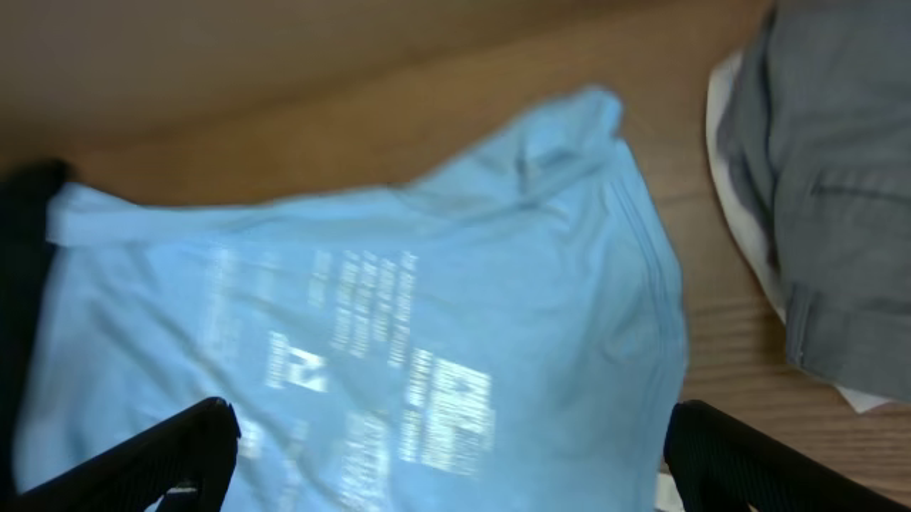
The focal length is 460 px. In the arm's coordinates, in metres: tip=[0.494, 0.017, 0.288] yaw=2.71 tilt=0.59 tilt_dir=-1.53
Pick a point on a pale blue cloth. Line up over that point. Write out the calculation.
Pale blue cloth: at (429, 326)
Spot straight below the gripper: (560, 328)
Error right in the picture ≈ -0.117 m
Error up in the picture ≈ -0.001 m
Picture right, in the arm's axes = (cos(yaw), sin(yaw)) = (cos(2.71), sin(2.71)) = (-0.908, 0.418)
Picture up, in the arm's axes = (-sin(yaw), cos(yaw)) = (-0.418, -0.908)
Move = error right × picture right + error up × picture up = -0.117 × (-0.908, 0.418) + (-0.001) × (-0.418, -0.908) = (0.107, -0.048) m
New position = tip + move = (0.494, 0.017) + (0.107, -0.048) = (0.601, -0.031) m
Length of the move = √(0.107² + (-0.048)²) = 0.117 m
Already lined up (within 0.02 m)? 0.117 ≥ 0.02, so no
